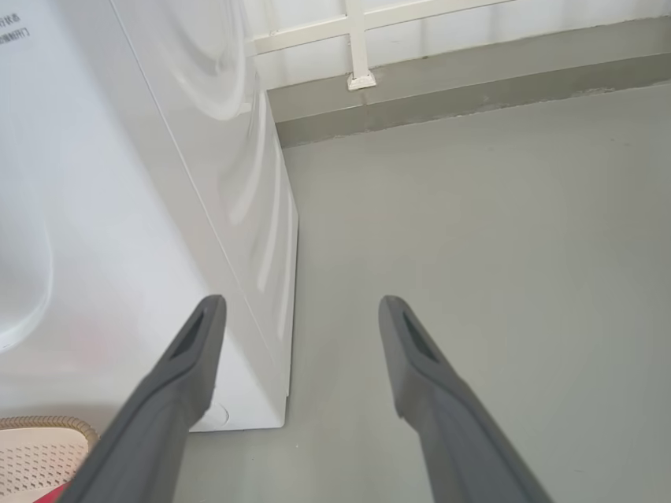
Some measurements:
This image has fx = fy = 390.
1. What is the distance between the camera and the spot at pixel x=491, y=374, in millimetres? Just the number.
453
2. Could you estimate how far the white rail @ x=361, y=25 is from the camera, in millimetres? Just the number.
809
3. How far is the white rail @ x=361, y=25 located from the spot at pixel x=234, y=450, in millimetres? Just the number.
817
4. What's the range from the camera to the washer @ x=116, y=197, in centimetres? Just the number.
20
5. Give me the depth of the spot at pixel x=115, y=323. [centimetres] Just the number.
28
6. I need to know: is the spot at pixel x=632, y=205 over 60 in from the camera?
nope
